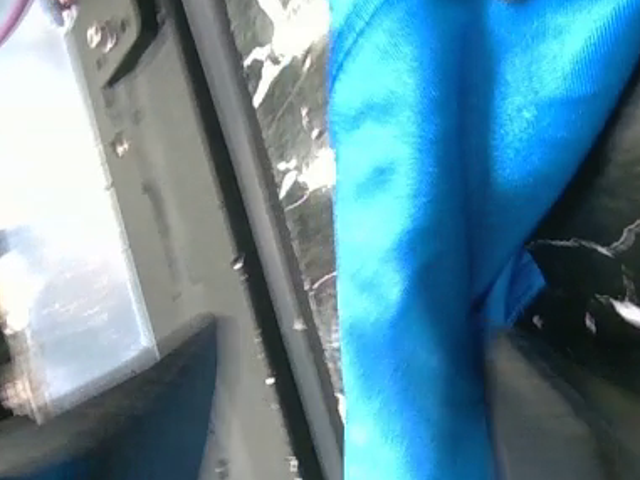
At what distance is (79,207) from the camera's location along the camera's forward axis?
0.434 meters

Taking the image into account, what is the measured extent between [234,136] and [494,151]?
15.1 cm

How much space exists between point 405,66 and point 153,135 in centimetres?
20.3

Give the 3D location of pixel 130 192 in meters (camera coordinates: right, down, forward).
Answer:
(-0.097, -0.024, 0.343)

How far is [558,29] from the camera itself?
0.120m

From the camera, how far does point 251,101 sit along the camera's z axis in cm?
24.7

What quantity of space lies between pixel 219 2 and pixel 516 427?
193 millimetres

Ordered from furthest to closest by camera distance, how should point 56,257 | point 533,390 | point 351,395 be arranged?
1. point 56,257
2. point 351,395
3. point 533,390

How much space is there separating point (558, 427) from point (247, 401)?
20.7 centimetres

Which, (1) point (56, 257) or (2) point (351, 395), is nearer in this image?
(2) point (351, 395)

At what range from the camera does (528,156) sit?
5.18 inches

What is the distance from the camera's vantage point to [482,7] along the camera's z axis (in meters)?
0.127

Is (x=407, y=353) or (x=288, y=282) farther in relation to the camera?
(x=288, y=282)

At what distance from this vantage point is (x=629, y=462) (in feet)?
0.234

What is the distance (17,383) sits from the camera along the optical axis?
692 millimetres

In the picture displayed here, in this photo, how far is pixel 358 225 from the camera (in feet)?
0.478

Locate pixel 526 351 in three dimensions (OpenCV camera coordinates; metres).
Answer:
(0.038, 0.020, 0.118)

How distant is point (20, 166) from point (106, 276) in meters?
0.191

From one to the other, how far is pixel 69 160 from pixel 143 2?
0.176 metres

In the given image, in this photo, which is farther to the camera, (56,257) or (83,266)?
(56,257)

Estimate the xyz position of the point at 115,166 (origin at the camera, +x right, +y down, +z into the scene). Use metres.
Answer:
(-0.107, -0.038, 0.352)

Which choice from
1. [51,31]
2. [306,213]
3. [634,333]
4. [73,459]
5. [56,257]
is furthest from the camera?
[56,257]

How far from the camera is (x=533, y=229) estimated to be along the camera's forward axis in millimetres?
143
